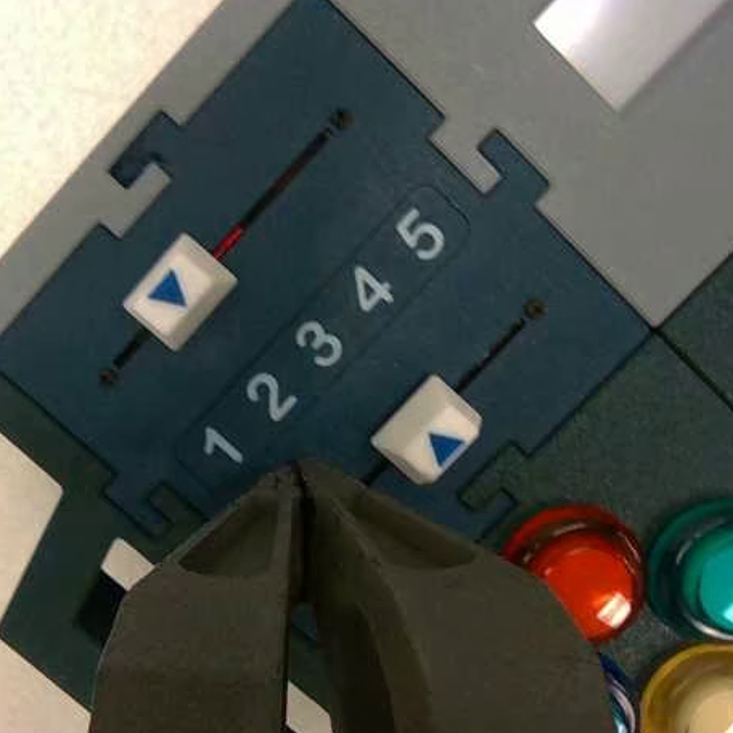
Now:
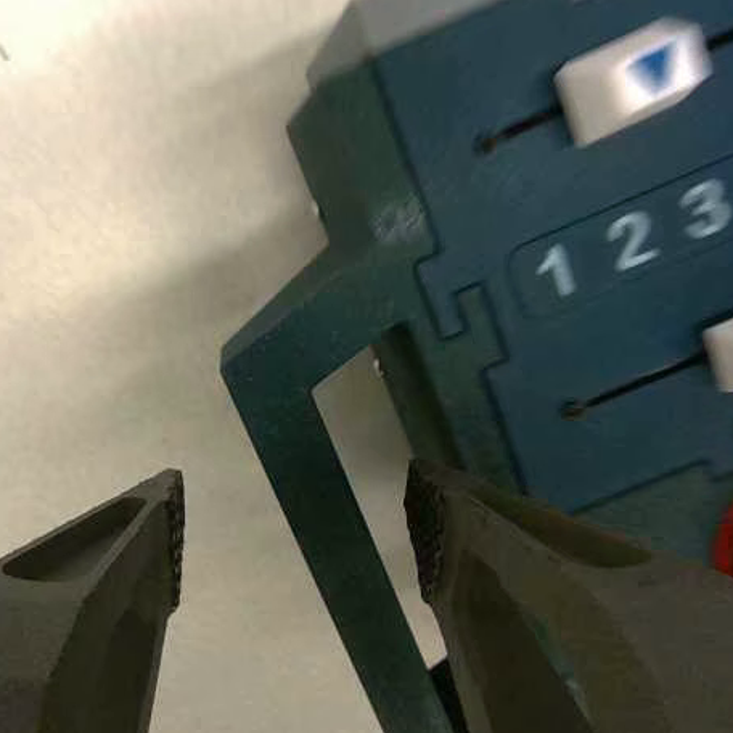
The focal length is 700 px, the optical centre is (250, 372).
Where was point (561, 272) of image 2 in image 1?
[225, 445]
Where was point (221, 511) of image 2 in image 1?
hidden
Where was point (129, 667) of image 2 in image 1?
on the gripper
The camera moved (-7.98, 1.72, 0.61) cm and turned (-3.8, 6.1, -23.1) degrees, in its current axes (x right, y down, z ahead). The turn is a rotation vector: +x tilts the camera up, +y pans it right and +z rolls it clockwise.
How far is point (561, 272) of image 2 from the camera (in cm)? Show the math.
Same point in image 1: (225, 445)
Lens distortion: small
With the camera's turn undone = (225, 445) rotated by (3.8, -6.1, 23.1) degrees = (134, 369)
Parallax in x = 134 − 561 = -427 px
Pixels from centre = 134 − 250 = -116 px
Depth = (focal length × move right − pixels from centre × move ahead) / parallax = (700 × (-7.98) − (-116) × 0.61) / (-427) = (-5586 − (-70.76)) / (-427) = -5515.24 / (-427) = 12.9 cm
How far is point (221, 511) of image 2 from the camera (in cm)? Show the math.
Same point in image 1: hidden, so can't triangulate
Depth ≈ 23.9 cm
